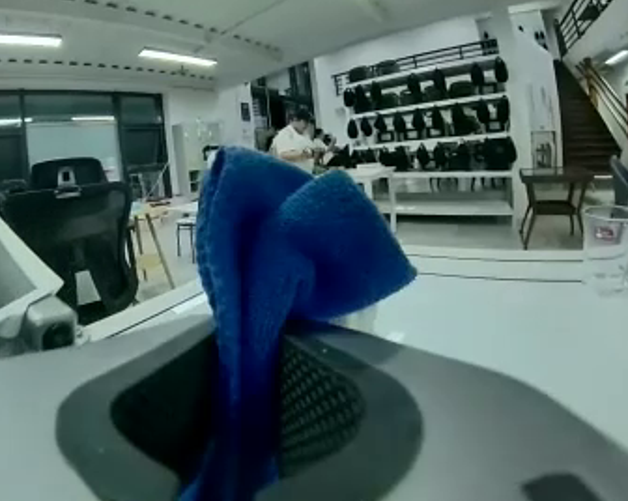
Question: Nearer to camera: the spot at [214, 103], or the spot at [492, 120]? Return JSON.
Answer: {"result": "spot at [492, 120]"}

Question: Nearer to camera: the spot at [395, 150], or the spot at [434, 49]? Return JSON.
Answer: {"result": "spot at [395, 150]"}

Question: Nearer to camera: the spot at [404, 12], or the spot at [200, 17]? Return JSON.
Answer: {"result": "spot at [200, 17]"}

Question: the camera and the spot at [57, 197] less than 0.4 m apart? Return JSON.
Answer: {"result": false}

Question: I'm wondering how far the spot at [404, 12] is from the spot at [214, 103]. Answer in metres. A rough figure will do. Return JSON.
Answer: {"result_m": 3.5}

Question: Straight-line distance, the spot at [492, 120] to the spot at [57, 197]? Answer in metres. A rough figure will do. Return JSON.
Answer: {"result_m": 3.7}

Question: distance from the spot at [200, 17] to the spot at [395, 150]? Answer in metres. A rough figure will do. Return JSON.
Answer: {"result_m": 2.9}

